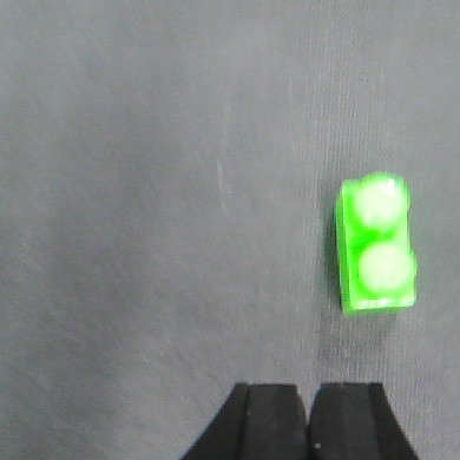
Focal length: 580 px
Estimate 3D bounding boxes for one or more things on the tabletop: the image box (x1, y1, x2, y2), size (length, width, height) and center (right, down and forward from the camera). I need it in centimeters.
- green toy brick: [335, 172, 416, 314], [6.6, 3.3, 5.1], [7.2, 0.9, 29.0] cm

